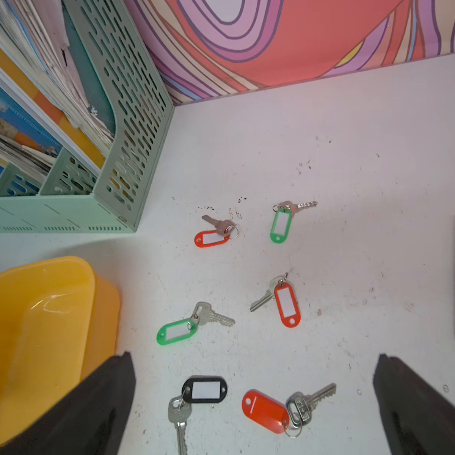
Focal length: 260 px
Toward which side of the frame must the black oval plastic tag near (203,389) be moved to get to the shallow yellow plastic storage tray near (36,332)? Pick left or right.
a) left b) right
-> a)
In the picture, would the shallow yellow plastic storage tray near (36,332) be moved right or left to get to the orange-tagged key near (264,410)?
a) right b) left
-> a)
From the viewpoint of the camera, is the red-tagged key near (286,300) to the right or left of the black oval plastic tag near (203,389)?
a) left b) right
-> b)
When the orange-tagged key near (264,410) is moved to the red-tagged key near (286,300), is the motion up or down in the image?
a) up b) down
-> a)
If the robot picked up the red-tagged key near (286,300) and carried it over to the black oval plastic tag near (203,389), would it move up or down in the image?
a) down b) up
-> a)
